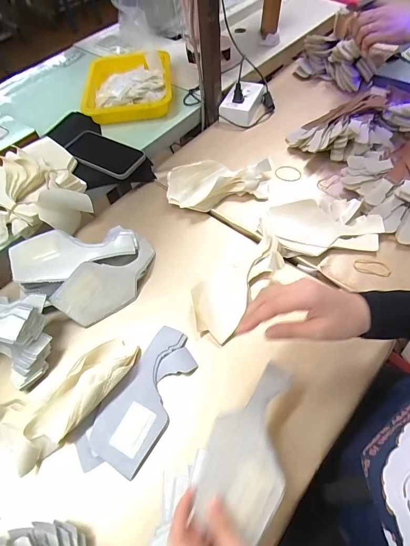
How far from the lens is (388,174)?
0.570 meters

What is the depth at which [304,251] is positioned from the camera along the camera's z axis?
20.81 inches

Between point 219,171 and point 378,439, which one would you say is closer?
point 378,439

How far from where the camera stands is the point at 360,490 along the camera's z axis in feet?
1.162

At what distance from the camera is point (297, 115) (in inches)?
28.84

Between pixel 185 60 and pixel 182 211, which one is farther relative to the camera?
pixel 185 60

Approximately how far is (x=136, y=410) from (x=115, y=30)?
46.46 inches

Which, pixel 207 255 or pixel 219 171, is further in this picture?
pixel 219 171

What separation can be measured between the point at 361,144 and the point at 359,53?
284 millimetres

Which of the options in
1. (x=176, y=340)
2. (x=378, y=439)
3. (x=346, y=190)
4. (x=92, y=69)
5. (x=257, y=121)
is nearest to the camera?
(x=378, y=439)

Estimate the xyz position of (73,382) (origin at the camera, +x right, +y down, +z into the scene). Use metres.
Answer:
(-0.170, 0.143, 0.426)

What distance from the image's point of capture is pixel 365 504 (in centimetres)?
34.7

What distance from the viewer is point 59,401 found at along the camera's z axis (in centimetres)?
41.7

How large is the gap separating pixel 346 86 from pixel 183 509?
0.903 metres

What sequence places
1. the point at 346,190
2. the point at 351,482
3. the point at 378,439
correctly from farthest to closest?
the point at 346,190, the point at 351,482, the point at 378,439

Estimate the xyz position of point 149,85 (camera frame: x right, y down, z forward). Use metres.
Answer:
(-0.130, -0.436, 0.764)

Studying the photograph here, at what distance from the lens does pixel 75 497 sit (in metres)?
0.378

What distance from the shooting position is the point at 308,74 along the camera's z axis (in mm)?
833

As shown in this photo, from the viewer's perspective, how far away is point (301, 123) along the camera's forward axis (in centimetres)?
72.1

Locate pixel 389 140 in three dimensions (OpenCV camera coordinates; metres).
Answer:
(0.365, -0.262, 0.650)

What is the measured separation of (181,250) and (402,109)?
521 millimetres

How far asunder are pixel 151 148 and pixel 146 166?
5.7 centimetres

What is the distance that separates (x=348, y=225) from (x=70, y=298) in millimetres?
453
